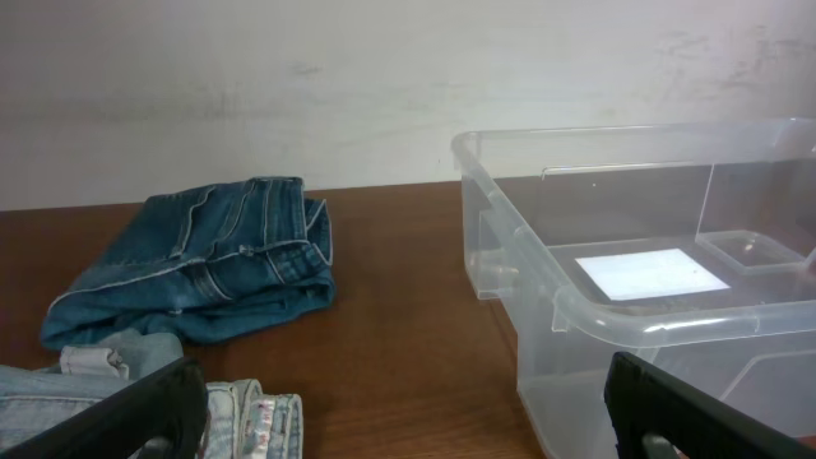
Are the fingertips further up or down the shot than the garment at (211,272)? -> down
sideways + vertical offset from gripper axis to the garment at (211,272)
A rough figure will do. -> left 15 centimetres, down 10 centimetres
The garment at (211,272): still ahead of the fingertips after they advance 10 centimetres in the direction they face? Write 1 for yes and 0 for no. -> 1
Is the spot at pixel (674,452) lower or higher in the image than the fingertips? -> lower
